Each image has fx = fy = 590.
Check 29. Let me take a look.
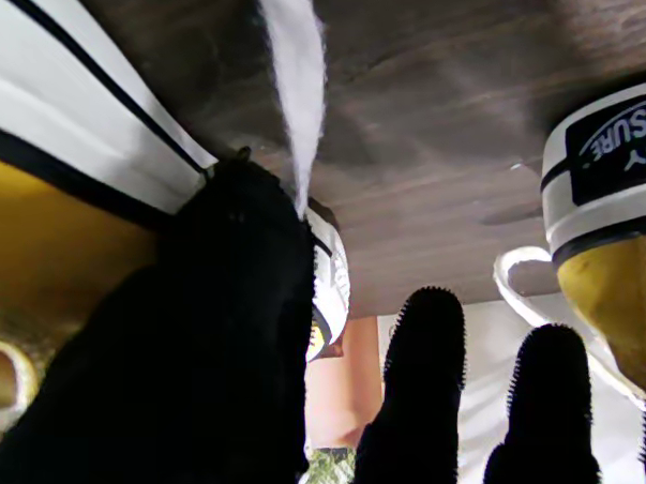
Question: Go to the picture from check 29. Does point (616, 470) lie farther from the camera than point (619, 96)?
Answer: yes

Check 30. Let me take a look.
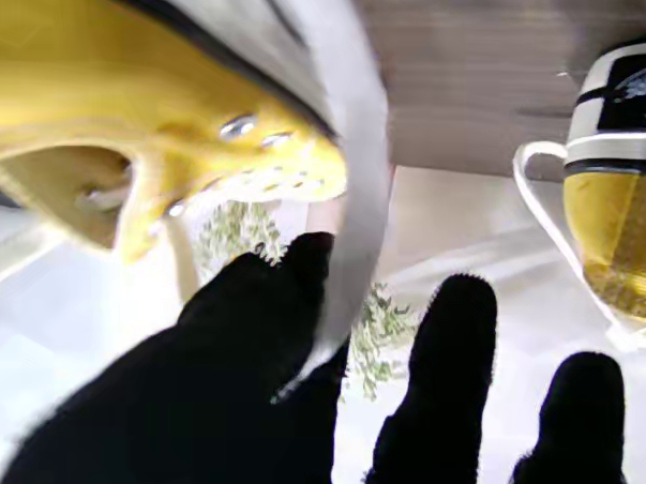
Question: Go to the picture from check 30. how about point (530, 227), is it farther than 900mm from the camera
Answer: no

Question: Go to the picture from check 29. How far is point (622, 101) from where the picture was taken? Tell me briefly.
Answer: It's about 113mm away.

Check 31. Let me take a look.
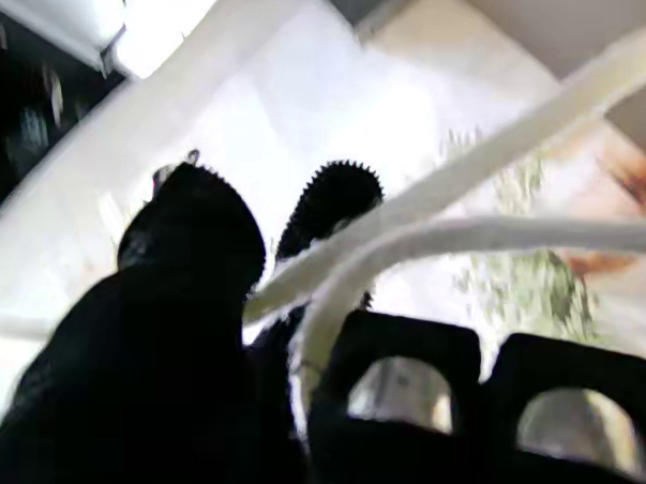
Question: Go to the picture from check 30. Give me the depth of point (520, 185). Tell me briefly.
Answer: Estimated at 453mm.

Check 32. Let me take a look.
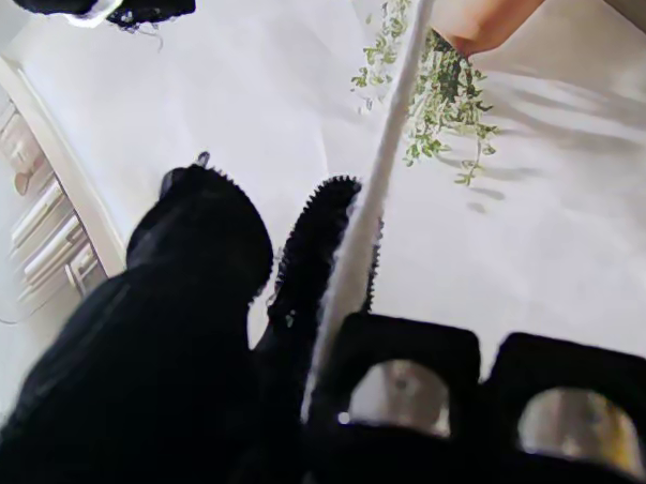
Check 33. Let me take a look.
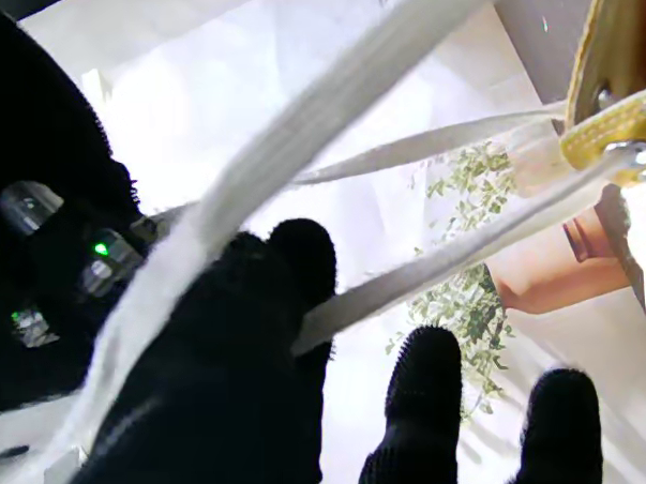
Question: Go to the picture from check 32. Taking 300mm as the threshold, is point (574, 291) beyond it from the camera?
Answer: yes

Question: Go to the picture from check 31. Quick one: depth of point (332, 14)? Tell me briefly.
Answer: Roughly 727mm from the viewpoint.

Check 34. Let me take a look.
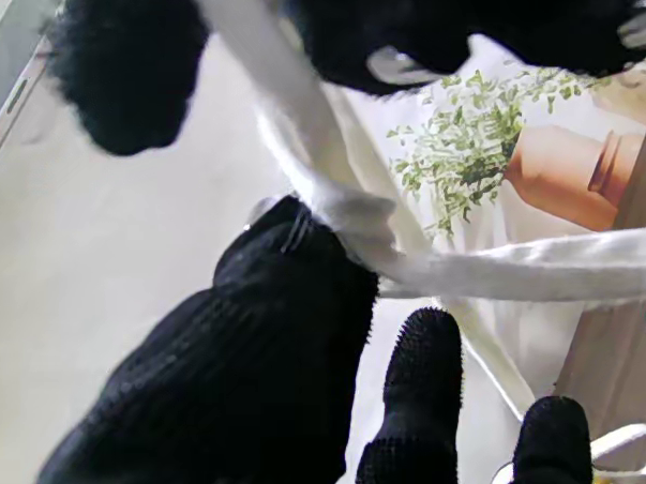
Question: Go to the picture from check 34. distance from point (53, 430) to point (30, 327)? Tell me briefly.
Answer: It's about 87mm.

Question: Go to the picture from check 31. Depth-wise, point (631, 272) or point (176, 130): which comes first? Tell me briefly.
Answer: Point (631, 272) sits closer.

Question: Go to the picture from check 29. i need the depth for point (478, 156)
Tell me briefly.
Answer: The camera is 154mm from point (478, 156).

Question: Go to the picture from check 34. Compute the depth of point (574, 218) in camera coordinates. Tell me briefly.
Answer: About 494mm from the camera.

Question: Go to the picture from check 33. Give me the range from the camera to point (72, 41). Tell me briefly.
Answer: Roughly 891mm from the viewpoint.

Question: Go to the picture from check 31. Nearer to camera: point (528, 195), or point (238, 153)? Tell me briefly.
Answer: The nearer one is point (528, 195).

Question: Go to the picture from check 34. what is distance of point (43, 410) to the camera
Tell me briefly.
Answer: It's about 494mm away.

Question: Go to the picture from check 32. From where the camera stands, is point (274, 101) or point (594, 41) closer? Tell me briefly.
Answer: Looks like point (594, 41).

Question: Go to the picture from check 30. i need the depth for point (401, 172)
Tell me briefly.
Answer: 510mm or so.

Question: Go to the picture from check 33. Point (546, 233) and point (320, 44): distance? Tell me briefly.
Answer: Looks like 361mm.

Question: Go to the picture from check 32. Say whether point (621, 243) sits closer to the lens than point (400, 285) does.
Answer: yes

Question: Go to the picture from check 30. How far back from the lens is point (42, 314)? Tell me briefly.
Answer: Estimated at 756mm.

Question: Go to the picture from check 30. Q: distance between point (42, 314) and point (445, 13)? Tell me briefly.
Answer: Best guess: 734mm.

